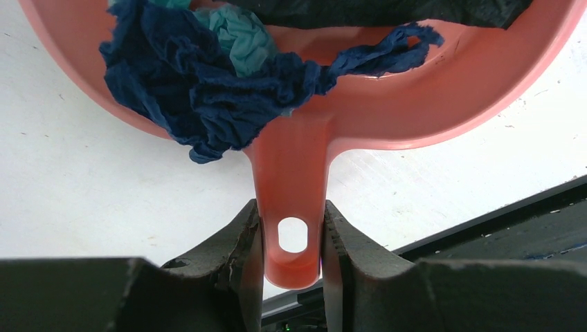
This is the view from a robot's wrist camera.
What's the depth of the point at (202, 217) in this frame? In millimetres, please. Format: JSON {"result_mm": 203}
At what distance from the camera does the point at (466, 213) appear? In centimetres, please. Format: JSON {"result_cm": 20.2}
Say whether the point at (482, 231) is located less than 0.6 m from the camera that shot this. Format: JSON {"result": true}
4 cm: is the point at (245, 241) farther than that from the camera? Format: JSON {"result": true}
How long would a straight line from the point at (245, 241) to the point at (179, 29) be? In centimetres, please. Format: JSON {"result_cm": 6.5}
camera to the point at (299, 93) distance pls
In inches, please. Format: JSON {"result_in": 3.8}
